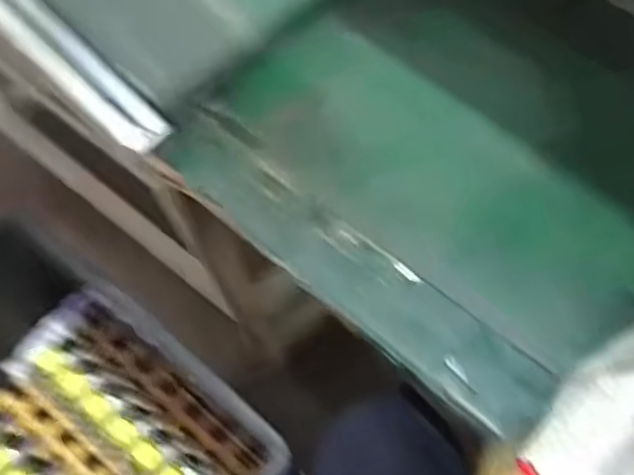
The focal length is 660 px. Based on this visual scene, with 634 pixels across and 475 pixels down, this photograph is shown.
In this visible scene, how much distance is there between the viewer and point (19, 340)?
3.069ft

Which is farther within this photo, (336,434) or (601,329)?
(336,434)

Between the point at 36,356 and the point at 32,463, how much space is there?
0.474 feet

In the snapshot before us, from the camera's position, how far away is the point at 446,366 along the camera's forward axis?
1.855 ft

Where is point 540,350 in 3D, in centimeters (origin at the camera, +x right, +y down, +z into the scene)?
(19.8, 10.0, 55.9)

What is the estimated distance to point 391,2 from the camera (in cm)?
97.6

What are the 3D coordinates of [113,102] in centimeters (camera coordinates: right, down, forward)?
(-19.2, -12.7, 67.6)

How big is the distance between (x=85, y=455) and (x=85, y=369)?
0.112m

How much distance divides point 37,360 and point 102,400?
115 millimetres

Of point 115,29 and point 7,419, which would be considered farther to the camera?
point 7,419

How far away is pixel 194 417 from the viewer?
33.84 inches

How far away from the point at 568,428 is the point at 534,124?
0.679 metres

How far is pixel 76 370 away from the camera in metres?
0.898

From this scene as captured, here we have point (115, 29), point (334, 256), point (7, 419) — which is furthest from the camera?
point (7, 419)

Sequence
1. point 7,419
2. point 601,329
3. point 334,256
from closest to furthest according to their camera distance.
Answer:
point 601,329, point 334,256, point 7,419

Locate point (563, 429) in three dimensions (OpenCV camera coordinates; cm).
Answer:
(15.4, 12.0, 38.9)

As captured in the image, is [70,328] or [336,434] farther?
[70,328]

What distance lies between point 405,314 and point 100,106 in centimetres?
35.2

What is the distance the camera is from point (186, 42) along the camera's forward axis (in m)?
0.710

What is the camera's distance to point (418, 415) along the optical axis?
0.613 metres

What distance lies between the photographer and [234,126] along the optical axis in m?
0.720

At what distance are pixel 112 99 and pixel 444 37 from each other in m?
0.514

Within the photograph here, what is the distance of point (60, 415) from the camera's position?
2.893ft
